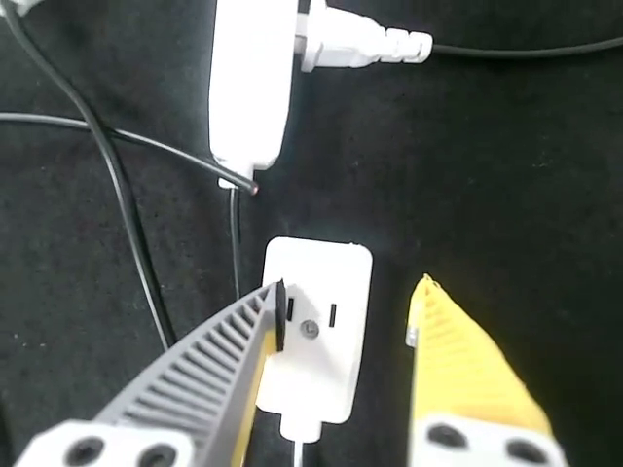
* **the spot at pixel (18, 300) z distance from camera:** 14.6 centimetres
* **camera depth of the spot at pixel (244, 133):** 11.8 centimetres
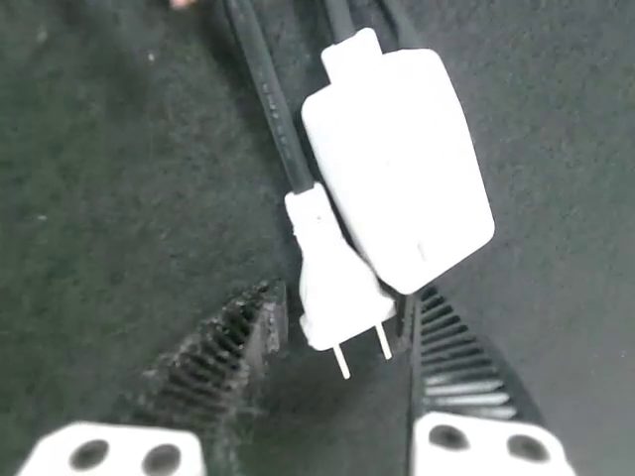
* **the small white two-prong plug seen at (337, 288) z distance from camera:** 10.8 centimetres
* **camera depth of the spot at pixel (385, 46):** 10.7 centimetres
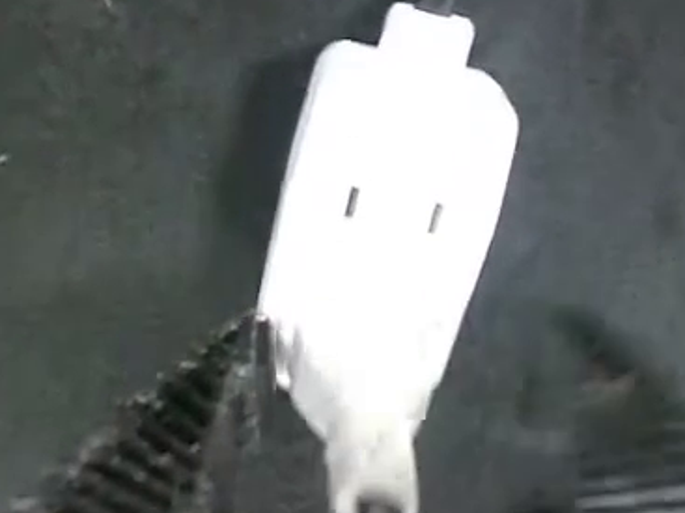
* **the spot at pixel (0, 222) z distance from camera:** 13.6 centimetres
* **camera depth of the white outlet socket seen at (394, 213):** 12.0 centimetres
